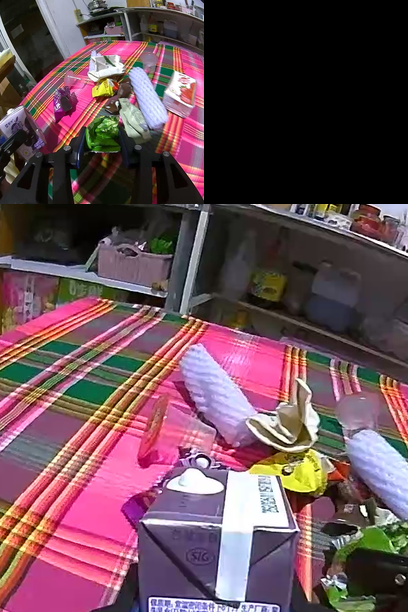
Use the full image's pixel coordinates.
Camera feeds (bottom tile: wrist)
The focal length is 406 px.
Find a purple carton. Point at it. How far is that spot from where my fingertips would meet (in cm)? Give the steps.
Where the fingertips would meet: at (213, 573), depth ≈ 13.1 cm
Purple carton: at (215, 586), depth ≈ 9.1 cm
Forward = object depth - fingertip depth = 9.1 - 13.1 = -4.0 cm
Right of the fingertips ≈ 0.1 cm
Down from the fingertips ≈ -0.8 cm
Straight-line distance = √(forward² + right² + down²) = √((-4.0)² + 0.1² + (-0.8)²) = 4.1 cm
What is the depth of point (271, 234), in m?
1.151
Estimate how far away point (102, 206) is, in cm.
107.7
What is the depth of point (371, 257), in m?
1.171
